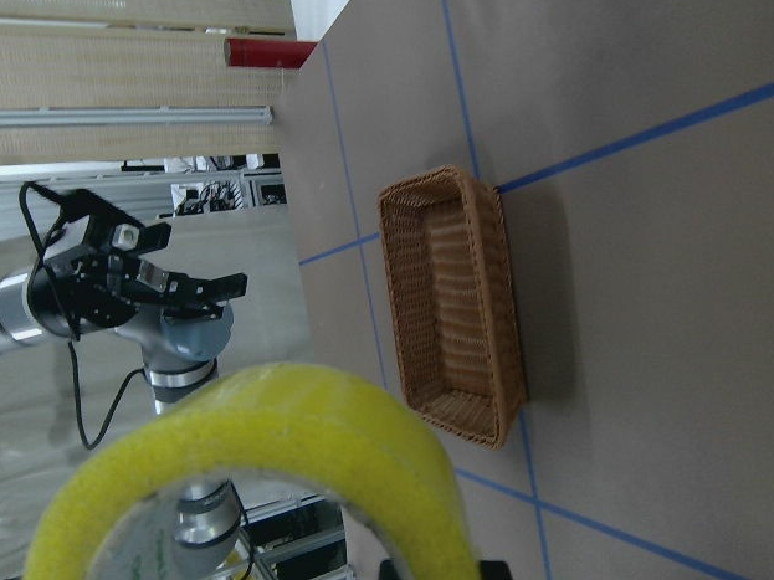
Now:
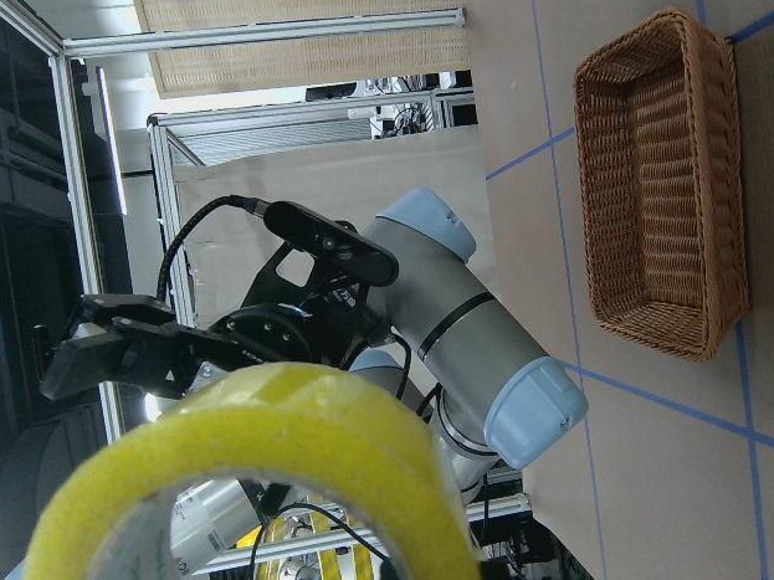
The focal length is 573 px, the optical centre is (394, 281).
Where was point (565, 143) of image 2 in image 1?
[372, 245]
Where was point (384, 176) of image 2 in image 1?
[193, 255]
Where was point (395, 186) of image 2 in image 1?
[205, 265]
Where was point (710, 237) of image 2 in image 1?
[494, 347]
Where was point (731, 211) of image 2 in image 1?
[507, 323]
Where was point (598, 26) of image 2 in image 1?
[395, 153]
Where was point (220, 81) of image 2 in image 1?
[1, 154]
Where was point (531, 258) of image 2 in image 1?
[346, 343]
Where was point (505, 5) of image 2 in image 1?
[311, 114]
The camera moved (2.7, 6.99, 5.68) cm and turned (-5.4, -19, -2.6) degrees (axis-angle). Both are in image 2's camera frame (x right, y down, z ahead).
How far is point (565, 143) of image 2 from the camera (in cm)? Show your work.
Match in image 1: (372, 245)
Lens distortion: small
Without the rotation = (372, 245) rotated by (5.4, 19, 2.6) degrees = (571, 190)
Disparity in y = 190 - 143 = 47 px
Pixels from centre = 190 - 281 = -91 px
Depth = (focal length * move down - pixels from centre * move ahead) / disparity = (573 * 6.99 - (-91) * 5.68) / 47 = (4005.27 - (-516.88)) / 47 = 4522.15 / 47 = 96.2 cm
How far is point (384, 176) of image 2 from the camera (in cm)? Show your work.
Match in image 1: (193, 255)
Lens distortion: small
Without the rotation = (193, 255) rotated by (5.4, 19, 2.6) degrees = (392, 199)
Disparity in y = 199 - 176 = 23 px
Pixels from centre = 199 - 281 = -82 px
Depth = (focal length * move down - pixels from centre * move ahead) / disparity = (573 * 6.99 - (-82) * 5.68) / 23 = (4005.27 - (-465.76)) / 23 = 4471.03 / 23 = 194.4 cm
